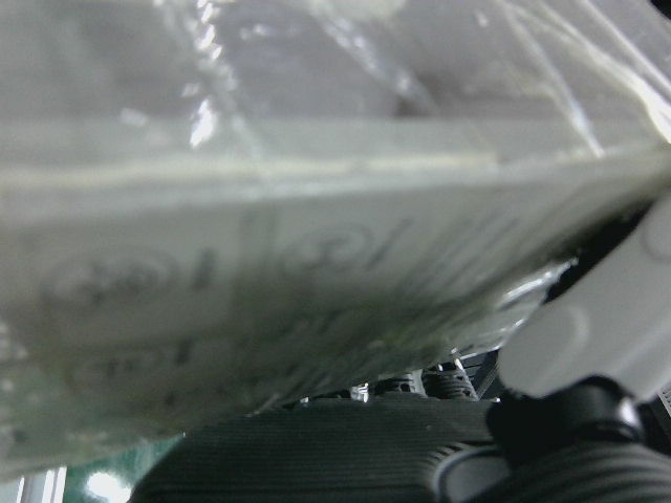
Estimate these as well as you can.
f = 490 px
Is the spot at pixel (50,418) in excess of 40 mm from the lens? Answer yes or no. yes
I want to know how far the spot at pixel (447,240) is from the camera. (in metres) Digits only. 0.077
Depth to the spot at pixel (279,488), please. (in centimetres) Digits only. 7.1
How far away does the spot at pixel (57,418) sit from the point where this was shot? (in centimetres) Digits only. 8.6
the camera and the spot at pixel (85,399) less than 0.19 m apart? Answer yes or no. yes
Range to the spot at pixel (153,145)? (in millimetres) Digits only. 54
